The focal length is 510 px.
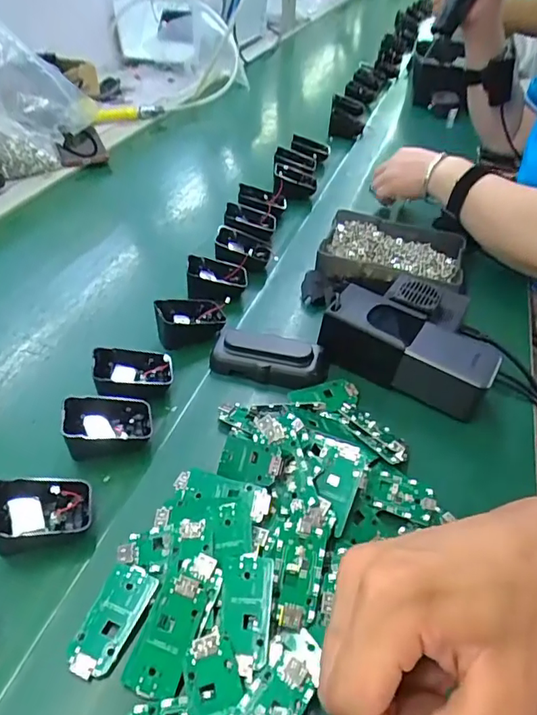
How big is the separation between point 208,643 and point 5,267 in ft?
2.698

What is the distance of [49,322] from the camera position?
543mm

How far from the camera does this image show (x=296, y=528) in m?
0.341

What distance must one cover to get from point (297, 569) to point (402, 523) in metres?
0.094

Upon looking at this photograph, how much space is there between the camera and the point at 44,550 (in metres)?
0.361

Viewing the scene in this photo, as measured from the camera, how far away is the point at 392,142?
1.049 metres

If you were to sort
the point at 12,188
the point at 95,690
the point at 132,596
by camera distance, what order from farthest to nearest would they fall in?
the point at 12,188 → the point at 132,596 → the point at 95,690

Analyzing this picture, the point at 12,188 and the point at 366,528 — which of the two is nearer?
the point at 366,528

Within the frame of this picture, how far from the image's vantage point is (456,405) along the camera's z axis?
44.8 centimetres

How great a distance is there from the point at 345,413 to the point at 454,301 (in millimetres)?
182

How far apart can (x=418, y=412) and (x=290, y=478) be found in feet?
0.525

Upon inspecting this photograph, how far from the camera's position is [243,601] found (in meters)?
0.307

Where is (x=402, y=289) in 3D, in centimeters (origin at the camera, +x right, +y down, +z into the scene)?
(13.4, -6.8, 50.5)

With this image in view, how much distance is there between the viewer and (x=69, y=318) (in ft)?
1.800

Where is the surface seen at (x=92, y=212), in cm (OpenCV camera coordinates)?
(-32.1, -26.5, 92.5)

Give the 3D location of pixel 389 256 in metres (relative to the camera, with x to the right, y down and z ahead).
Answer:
(0.147, -0.123, 0.618)

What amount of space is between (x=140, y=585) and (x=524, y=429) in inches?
13.74

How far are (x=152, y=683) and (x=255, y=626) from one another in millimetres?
65

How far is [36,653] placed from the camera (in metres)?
0.314

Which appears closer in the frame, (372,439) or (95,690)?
(95,690)

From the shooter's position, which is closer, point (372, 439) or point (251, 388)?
point (372, 439)

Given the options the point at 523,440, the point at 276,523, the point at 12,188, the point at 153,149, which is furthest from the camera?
the point at 153,149

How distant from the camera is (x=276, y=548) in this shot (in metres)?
0.333
